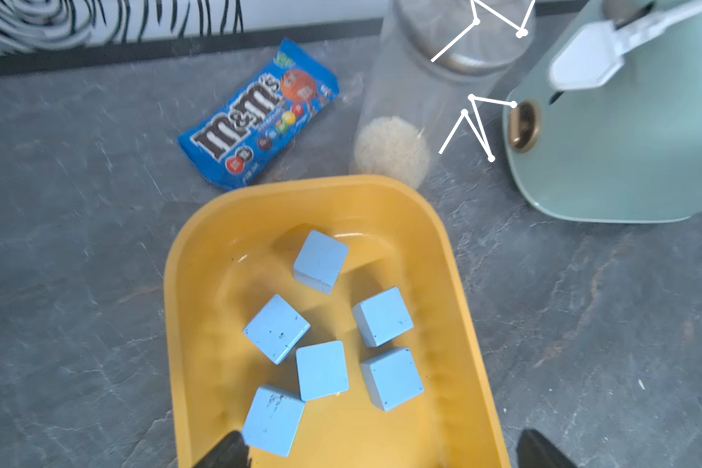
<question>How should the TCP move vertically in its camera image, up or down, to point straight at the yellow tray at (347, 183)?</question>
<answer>up</answer>
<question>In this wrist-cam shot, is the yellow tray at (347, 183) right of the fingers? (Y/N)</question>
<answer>N</answer>
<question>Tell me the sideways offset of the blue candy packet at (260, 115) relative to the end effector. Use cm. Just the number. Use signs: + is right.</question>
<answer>-9.7</answer>
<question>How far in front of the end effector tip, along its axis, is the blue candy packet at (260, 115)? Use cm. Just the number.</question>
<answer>22.0</answer>
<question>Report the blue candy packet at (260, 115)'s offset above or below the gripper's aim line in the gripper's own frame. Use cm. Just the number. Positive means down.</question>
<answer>-6.1</answer>
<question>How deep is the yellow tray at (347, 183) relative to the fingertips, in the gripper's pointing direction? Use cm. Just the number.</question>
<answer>14.0</answer>
